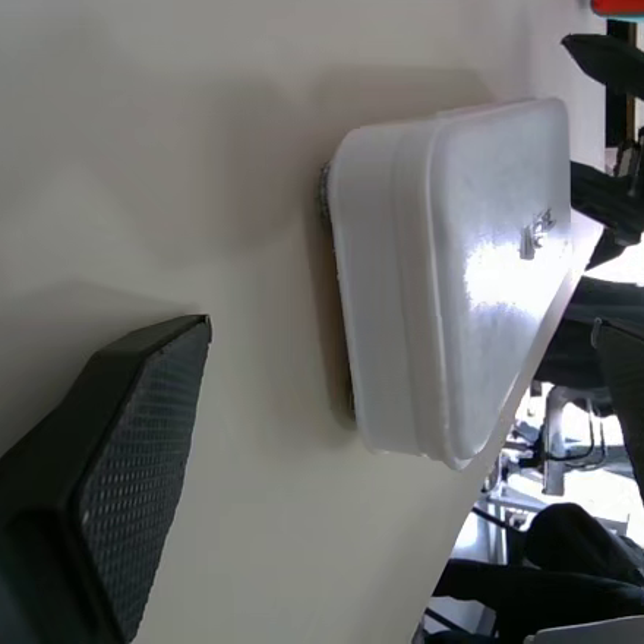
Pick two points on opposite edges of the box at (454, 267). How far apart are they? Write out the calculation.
True size: about 7.9 cm
Edges: (444, 113), (468, 465)
Size in pixels = sqrt((468 - 444)^2 + (465 - 113)^2) = 353 px
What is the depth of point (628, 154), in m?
0.30
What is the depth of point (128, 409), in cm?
6.6
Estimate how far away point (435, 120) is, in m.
0.12
